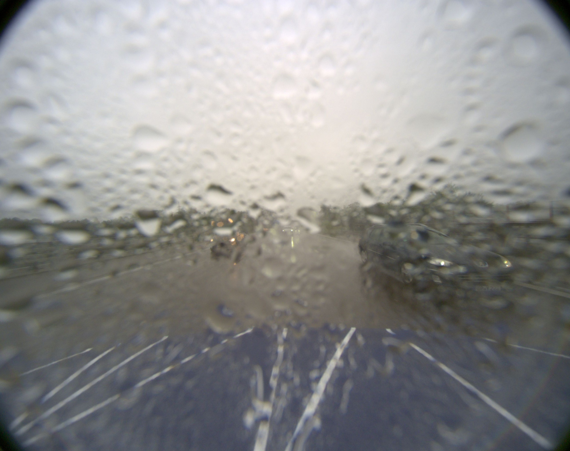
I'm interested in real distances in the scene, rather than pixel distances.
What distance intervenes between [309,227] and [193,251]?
50.3 m

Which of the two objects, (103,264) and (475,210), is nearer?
(103,264)

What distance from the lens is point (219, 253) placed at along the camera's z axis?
41.6 feet

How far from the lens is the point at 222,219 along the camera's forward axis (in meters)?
51.6

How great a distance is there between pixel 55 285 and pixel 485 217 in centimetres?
4103

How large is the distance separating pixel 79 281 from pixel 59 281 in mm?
754

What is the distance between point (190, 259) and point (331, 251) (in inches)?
305

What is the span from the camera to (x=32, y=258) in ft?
25.0

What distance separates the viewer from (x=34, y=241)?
40.3m

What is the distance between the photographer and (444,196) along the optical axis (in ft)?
120

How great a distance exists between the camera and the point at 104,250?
1057 cm

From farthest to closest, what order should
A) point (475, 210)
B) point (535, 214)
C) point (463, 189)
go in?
point (463, 189)
point (475, 210)
point (535, 214)

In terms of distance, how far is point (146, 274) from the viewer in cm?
754

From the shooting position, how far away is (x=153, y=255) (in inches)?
501

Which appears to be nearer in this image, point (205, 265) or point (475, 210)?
point (205, 265)

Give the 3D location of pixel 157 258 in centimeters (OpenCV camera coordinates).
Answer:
(-733, 172, 1140)

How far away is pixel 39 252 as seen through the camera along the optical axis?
7.99 metres

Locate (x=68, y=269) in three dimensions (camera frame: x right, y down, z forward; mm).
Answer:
(-9221, 1762, 8470)

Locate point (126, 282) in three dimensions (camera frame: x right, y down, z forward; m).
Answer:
(-5.13, 1.75, 6.45)

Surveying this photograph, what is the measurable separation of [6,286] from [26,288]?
3.62ft

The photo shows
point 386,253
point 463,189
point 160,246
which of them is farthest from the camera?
point 463,189

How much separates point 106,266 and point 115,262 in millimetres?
1165

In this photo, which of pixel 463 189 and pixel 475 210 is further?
pixel 463 189
